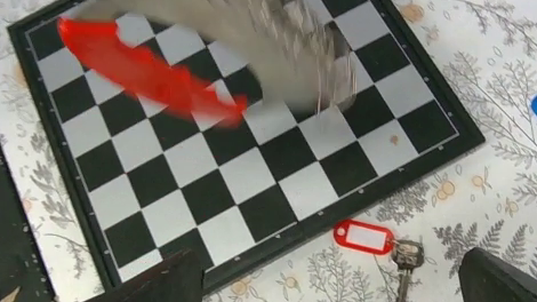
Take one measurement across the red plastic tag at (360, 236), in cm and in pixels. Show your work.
Physical span ≈ 4.8 cm
Opposite edges: (333, 230), (392, 244)
Apparent span = √((392 - 333)² + (244 - 230)²) = 61 px
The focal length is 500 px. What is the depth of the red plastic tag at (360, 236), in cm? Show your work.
Depth = focal length · physical span / apparent span = 500 · 4.8 / 61 = 39.3 cm
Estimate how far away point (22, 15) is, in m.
0.48
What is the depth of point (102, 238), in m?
0.40
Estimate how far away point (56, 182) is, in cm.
43.4
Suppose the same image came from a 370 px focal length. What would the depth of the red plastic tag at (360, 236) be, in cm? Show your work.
Depth = focal length · physical span / apparent span = 370 · 4.8 / 61 = 29.1 cm
